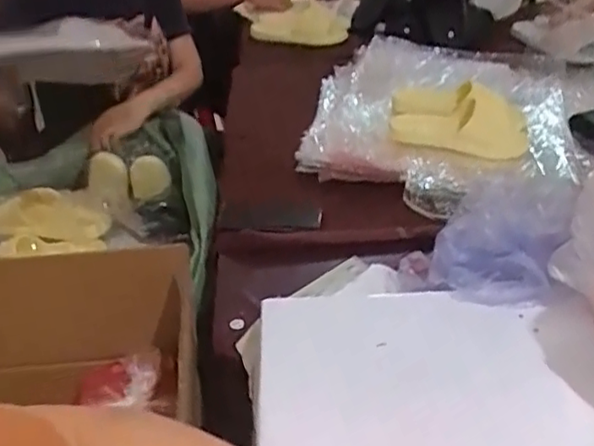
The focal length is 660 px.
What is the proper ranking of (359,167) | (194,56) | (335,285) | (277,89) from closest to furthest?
(335,285)
(359,167)
(277,89)
(194,56)

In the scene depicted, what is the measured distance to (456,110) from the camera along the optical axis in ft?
4.018

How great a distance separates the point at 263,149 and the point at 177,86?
34.6 centimetres

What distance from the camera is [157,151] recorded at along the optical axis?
144.9 centimetres

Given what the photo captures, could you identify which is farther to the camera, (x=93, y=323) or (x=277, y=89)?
(x=277, y=89)

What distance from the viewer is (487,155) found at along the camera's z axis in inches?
47.79

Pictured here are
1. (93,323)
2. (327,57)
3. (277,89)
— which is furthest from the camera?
(327,57)

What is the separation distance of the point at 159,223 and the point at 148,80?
51.3 cm

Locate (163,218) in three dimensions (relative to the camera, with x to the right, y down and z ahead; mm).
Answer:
(-252, -9, 1244)

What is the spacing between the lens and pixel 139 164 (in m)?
1.389

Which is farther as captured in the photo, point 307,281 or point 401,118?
point 401,118

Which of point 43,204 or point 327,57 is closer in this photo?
point 43,204

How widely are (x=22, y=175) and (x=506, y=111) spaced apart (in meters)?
1.040

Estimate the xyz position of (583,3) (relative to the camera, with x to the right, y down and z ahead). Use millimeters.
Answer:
(780, -597, 1789)

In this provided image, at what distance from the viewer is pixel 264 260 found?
0.937m

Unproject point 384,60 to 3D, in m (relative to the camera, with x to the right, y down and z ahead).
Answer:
(0.188, -0.352, 1.420)

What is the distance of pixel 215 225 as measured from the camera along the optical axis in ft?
3.691

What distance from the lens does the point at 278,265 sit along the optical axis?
0.932 m

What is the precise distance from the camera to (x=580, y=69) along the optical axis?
1.419m

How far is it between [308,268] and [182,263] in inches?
6.94

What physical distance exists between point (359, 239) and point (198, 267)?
280 millimetres

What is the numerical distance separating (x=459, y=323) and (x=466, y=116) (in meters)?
0.563

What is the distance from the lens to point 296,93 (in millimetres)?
1370
